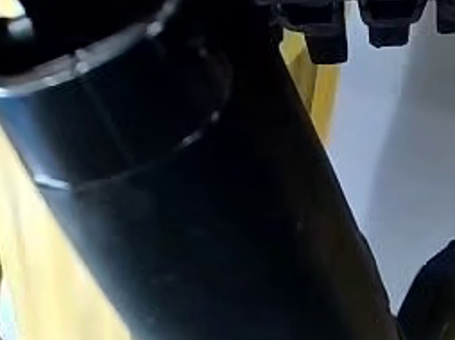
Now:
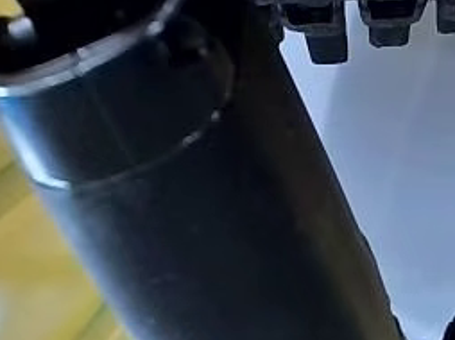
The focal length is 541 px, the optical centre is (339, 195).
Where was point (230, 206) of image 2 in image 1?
on the gripper
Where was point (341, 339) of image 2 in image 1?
on the gripper
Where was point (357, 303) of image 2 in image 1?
on the gripper
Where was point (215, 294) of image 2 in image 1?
on the gripper
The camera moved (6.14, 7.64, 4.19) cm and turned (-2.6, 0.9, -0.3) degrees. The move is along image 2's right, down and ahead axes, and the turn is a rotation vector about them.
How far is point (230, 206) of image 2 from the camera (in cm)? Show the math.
Match in image 1: it moves with the camera, so can't triangulate
Estimated depth ≈ 6.3 cm
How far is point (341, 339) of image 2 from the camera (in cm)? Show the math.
Match in image 1: it moves with the camera, so can't triangulate
Estimated depth ≈ 7.9 cm
